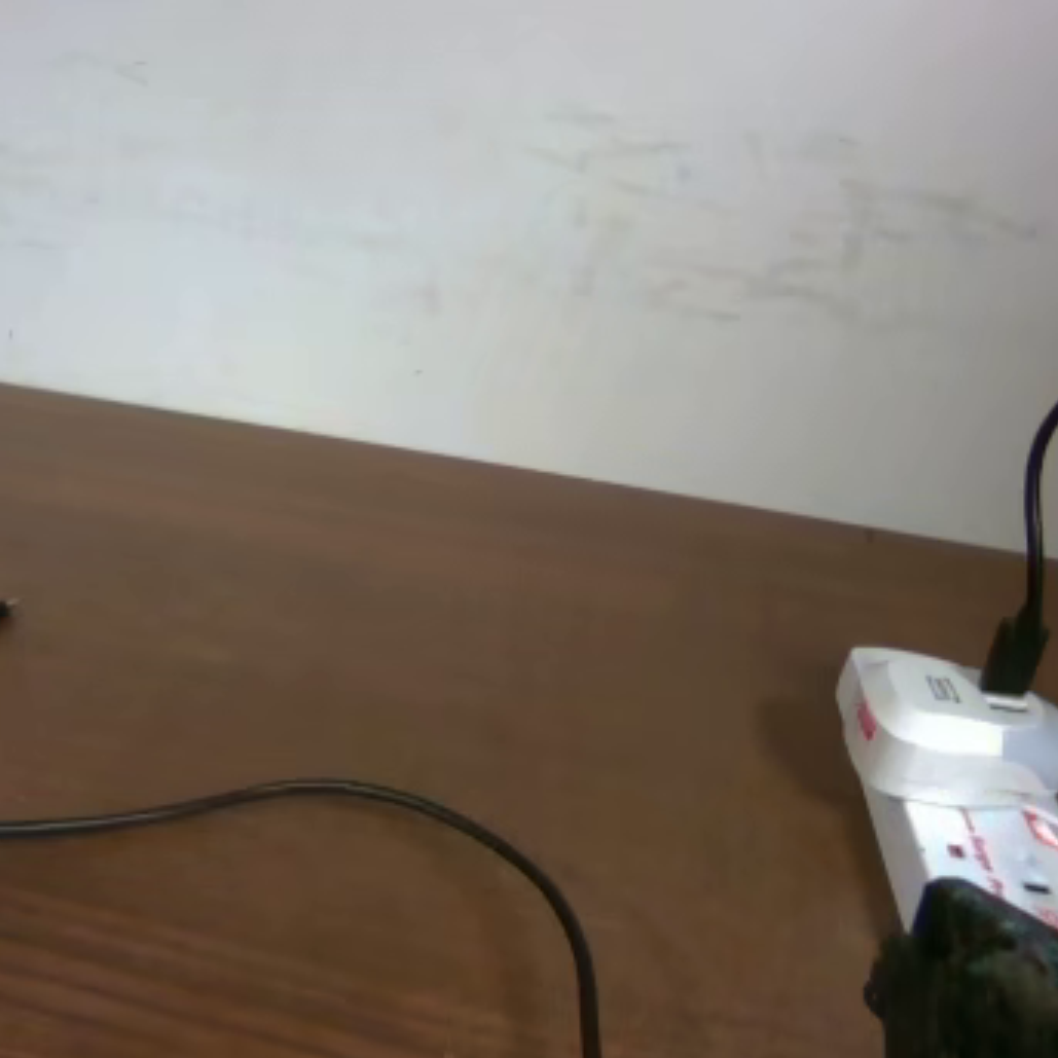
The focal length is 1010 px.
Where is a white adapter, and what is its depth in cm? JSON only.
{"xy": [960, 757], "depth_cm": 33.8}
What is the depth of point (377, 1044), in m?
0.271
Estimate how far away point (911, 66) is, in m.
0.496
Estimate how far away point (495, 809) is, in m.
0.357
